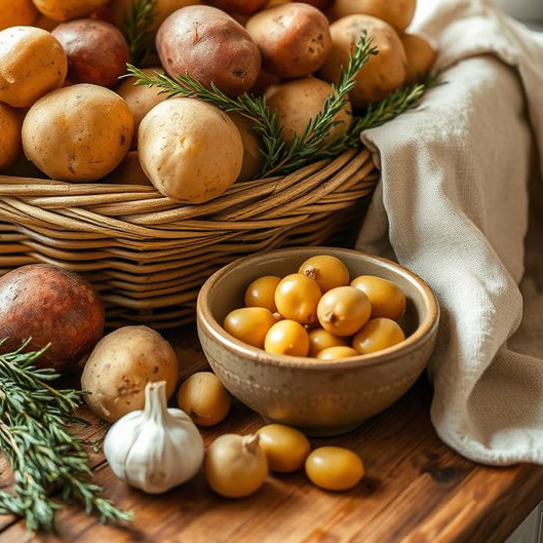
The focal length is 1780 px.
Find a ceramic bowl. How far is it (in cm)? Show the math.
Position in the image: (310, 377)
Edge pixels: (199, 336), (427, 360)
Apparent size = sqrt((427 - 199)**2 + (360 - 336)**2) = 229 px
Real size ~ 14.1 cm
Depth = focal length * real size / apparent size = 1780 * 14.1 / 229 = 109.6 cm
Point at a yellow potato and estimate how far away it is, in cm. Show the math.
Position in the image: (78, 132)
Edge pixels: (23, 146), (131, 120)
Apparent size = sqrt((131 - 23)**2 + (146 - 120)**2) = 111 px
Real size ~ 7.3 cm
Depth = focal length * real size / apparent size = 1780 * 7.3 / 111 = 117.1 cm
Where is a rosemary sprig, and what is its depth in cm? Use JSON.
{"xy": [140, 26], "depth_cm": 125.6}
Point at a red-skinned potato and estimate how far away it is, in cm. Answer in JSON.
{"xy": [42, 314], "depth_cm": 114.0}
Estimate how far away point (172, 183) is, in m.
1.138
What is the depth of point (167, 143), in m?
1.141
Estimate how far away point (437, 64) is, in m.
1.337
